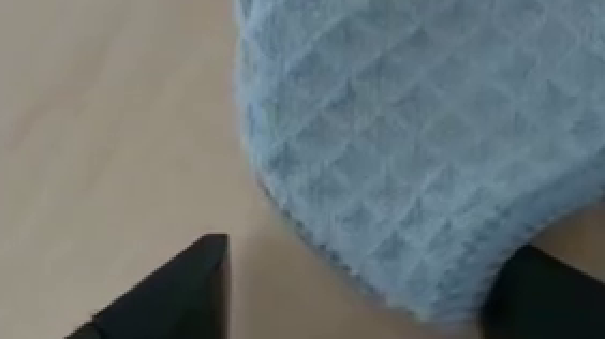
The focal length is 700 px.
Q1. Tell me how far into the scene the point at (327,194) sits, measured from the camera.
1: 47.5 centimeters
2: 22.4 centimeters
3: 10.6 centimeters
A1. 3

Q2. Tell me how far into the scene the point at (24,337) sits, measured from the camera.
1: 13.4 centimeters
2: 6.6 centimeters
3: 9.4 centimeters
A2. 1

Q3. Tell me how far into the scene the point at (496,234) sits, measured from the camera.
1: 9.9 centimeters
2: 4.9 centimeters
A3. 1

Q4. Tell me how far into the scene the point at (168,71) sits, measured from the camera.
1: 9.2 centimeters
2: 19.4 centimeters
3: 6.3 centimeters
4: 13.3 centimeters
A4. 4

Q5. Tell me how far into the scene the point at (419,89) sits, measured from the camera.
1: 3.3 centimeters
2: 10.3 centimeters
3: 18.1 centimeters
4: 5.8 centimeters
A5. 2

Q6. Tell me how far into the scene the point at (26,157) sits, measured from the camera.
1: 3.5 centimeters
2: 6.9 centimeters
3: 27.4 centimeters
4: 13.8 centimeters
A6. 4

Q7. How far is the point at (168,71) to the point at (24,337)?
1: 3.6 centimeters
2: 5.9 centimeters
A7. 2

